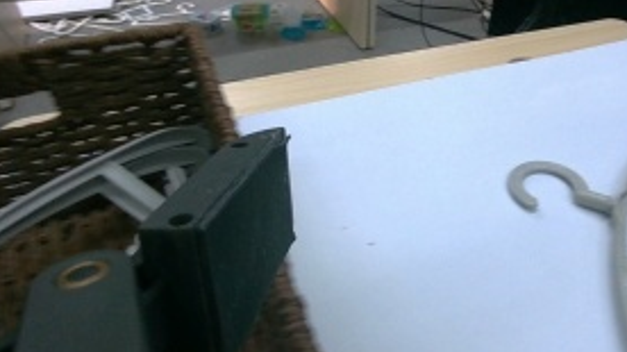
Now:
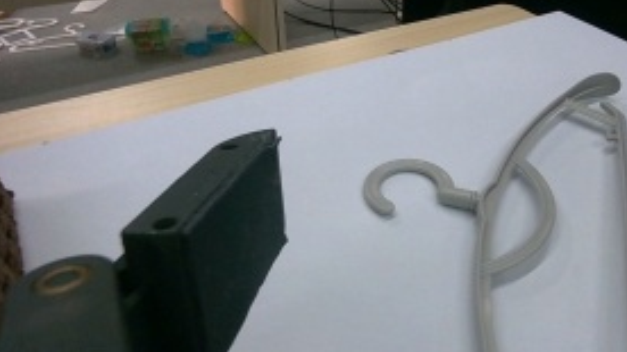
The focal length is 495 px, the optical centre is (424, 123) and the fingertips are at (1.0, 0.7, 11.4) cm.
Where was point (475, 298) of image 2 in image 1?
[617, 290]
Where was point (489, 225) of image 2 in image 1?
[624, 227]
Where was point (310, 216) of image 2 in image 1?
[457, 206]
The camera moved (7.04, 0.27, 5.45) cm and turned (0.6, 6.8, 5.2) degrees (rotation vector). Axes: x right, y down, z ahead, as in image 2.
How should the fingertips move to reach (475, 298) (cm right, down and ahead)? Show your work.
Same point in image 1: (617, 290)
Lens distortion: small
Without the rotation = (617, 290) rotated by (-0.6, -6.8, -5.2) degrees = (566, 274)
Parallax in x = 566 - 475 = 91 px
Pixels from centre = 566 - 424 = 142 px
Depth = (focal length · move right - pixels from centre · move ahead) / parallax = (495 · 7.04 - 142 · 5.45) / 91 = (3484.8 - 773.9) / 91 = 2710.9 / 91 = 29.8 cm
Right of the camera = (x - centre x) · depth / focal length = (475 - 424) · 29.8 / 495 = 3.1 cm
Down from the camera = (y - centre y) · depth / focal length = (298 - 123) · 29.8 / 495 = 10.5 cm
From the fingertips = (right, down, depth) - fingertips = (3.1, 10.5, 29.8) - (1.0, 0.7, 11.4) = (2.1, 9.8, 18.4) cm
Would the fingertips close on that exact spot? no
